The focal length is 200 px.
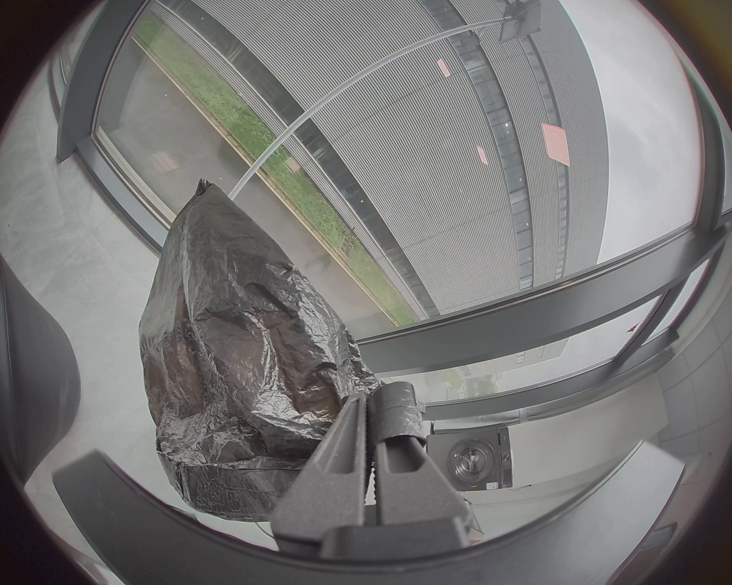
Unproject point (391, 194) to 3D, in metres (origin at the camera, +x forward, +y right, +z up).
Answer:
(0.407, 0.056, 0.219)

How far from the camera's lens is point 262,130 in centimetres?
31.0

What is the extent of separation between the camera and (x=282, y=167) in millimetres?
374

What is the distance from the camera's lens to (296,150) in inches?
13.65

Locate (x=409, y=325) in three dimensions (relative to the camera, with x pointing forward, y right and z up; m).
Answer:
(0.767, 0.170, -0.127)

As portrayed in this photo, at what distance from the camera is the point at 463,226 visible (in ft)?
1.443

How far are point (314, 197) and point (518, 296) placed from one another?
0.704 m

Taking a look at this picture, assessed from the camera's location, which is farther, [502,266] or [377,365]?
[377,365]

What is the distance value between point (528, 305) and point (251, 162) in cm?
89.4

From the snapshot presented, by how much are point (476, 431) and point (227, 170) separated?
243.2 cm

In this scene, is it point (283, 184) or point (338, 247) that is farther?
point (338, 247)

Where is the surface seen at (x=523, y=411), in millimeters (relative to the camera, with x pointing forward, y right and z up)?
(1456, 1557, -1166)

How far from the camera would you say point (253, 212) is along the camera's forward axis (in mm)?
464

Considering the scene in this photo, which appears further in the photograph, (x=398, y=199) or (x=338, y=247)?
(x=338, y=247)

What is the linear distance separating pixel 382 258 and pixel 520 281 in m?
0.489

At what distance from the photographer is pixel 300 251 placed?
55.2cm

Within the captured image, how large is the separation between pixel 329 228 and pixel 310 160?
0.173 meters

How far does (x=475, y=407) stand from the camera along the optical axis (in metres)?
1.610

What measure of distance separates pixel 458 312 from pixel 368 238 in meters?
0.420

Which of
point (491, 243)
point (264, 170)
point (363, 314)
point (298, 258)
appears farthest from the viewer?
point (363, 314)

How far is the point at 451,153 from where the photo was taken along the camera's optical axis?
1.058ft

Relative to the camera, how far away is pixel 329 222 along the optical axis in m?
0.476

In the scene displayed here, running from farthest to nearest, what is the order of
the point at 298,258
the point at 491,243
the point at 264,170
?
the point at 298,258
the point at 491,243
the point at 264,170
